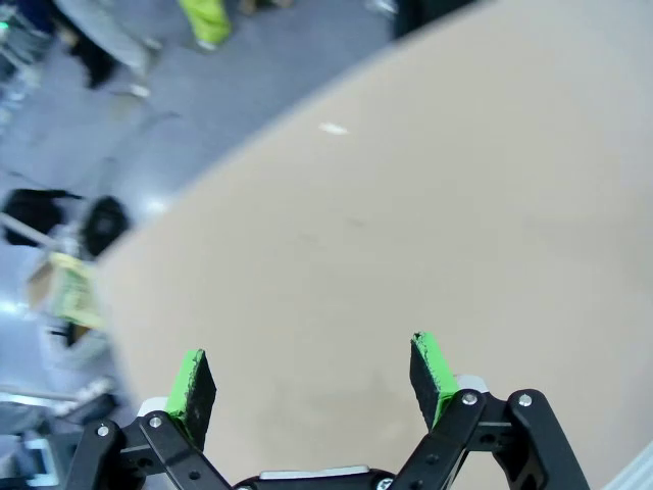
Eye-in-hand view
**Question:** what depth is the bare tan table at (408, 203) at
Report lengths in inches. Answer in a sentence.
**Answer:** The bare tan table at (408, 203) appears at a camera distance of 17.5 in.

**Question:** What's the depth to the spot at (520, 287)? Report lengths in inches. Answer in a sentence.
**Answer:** The estimated depth of the spot at (520, 287) from the camera is 14.7 in.

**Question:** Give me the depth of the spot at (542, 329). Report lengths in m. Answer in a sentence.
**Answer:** Relative to the camera, the spot at (542, 329) sits at a depth of 0.351 m.

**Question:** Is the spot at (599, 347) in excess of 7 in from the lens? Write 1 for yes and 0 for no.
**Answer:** 1

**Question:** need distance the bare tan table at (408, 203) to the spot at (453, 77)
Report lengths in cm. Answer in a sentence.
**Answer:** A string stretched from the bare tan table at (408, 203) to the spot at (453, 77) would measure 22.6 cm.

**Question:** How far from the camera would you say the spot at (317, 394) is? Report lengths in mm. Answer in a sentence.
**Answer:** The z-distance from the camera to the spot at (317, 394) is 401 mm.

